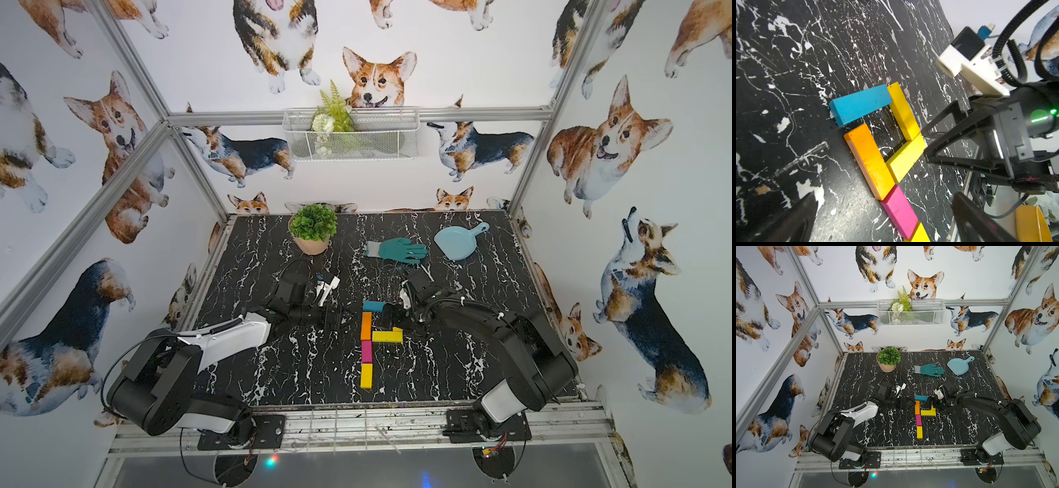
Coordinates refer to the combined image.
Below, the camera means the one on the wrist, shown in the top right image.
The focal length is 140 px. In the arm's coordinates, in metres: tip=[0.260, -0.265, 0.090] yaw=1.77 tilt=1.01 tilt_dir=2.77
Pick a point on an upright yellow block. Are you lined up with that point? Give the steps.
Upright yellow block: pixel (904, 114)
Where the gripper would land, going straight down: (839, 189)
Offset right in the picture ≈ 0.086 m
Offset up in the picture ≈ 0.099 m
Picture right, in the arm's axes = (cos(yaw), sin(yaw)) = (cos(1.77), sin(1.77)) = (-0.198, 0.980)
Picture up, in the arm's axes = (-sin(yaw), cos(yaw)) = (-0.980, -0.198)
Move = offset right · picture right + offset up · picture up = 0.086 · (-0.198, 0.980) + 0.099 · (-0.980, -0.198) = (-0.114, 0.065) m
Goal = tip + move = (0.260, -0.265) + (-0.114, 0.065) = (0.146, -0.200) m
Length of the move = √((-0.114)² + 0.065²) = 0.131 m
Lined up (within 0.02 m)? 0.131 ≥ 0.02, so no
